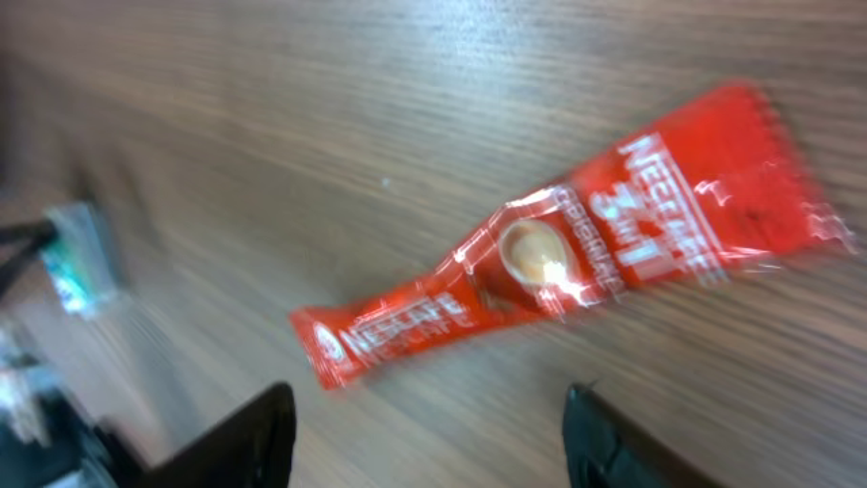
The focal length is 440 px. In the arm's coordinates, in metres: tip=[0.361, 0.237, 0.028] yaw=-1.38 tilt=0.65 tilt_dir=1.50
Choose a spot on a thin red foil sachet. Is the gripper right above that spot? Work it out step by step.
Thin red foil sachet: at (694, 202)
Spot straight below the gripper: (517, 332)
Gap right in the picture: about 0.040 m
Gap up in the picture: about 0.043 m
Picture right, in the arm's axes = (cos(yaw), sin(yaw)) = (cos(-1.38), sin(-1.38)) = (0.190, -0.982)
Picture up, in the arm's axes = (-sin(yaw), cos(yaw)) = (0.982, 0.190)
Move = gap right * picture right + gap up * picture up = 0.040 * (0.190, -0.982) + 0.043 * (0.982, 0.190) = (0.050, -0.031) m
Target = tip + move = (0.361, 0.237) + (0.050, -0.031) = (0.411, 0.206) m
Distance to move = sqrt(0.050^2 + (-0.031)^2) = 0.059 m
Lined up (within 0.02 m)? 0.059 >= 0.02, so no
